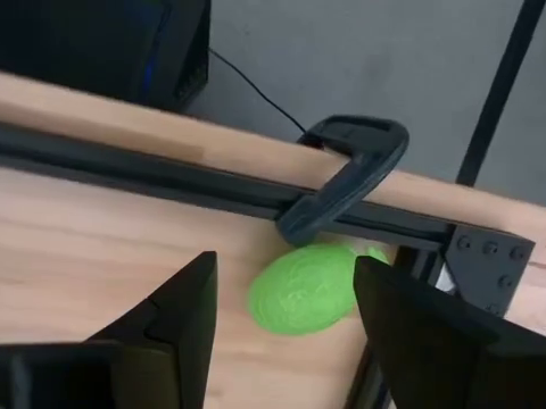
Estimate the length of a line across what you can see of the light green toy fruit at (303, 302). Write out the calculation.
Real span ≈ 4.7 cm
Edges: (303, 248), (303, 333)
Span in the image = 333 - 248 = 85 px
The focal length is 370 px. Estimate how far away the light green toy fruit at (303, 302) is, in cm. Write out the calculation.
Distance = focal length * real span / span in the image = 370 * 4.7 / 85 = 20.5 cm
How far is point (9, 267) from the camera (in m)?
0.22
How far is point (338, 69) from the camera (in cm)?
100.8
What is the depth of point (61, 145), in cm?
19.9
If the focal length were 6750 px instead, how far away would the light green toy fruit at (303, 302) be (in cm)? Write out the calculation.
Distance = focal length * real span / span in the image = 6750 * 4.7 / 85 = 373.2 cm
